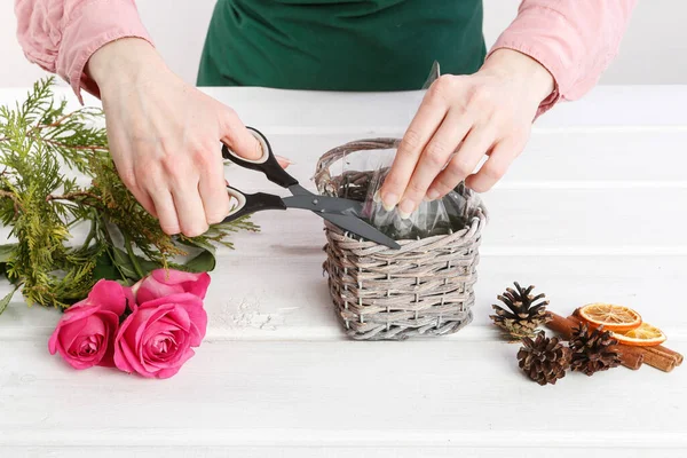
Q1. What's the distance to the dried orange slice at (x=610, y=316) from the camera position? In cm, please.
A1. The camera is 93.7 centimeters from the dried orange slice at (x=610, y=316).

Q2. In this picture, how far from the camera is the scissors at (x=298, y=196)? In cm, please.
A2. Looks like 90.2 centimeters.

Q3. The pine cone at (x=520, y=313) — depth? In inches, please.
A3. Depth: 36.4 inches.

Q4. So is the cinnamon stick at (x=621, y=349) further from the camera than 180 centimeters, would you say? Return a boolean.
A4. false

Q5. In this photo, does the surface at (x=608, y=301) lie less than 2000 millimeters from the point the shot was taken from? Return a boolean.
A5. true

